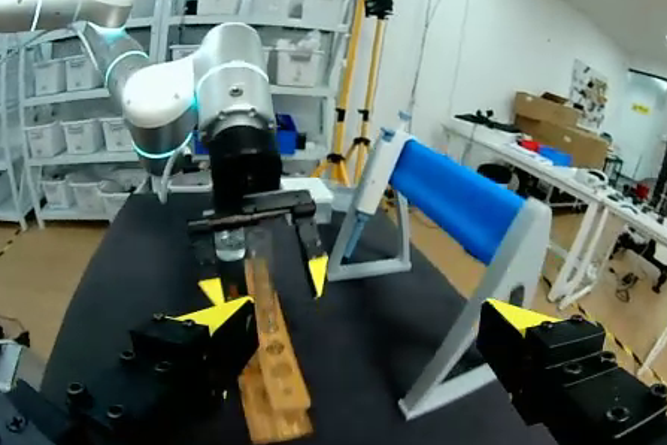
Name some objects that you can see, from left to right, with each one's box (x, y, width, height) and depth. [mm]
- white storage bin: [98, 181, 33, 40]; 1443 mm
- white storage bin: [100, 118, 33, 34]; 1484 mm
- white storage bin: [275, 49, 49, 38]; 1726 mm
- blue roll: [391, 140, 133, 123]; 287 mm
- cardboard box: [515, 93, 64, 34]; 2928 mm
- cardboard box: [516, 115, 93, 54]; 2708 mm

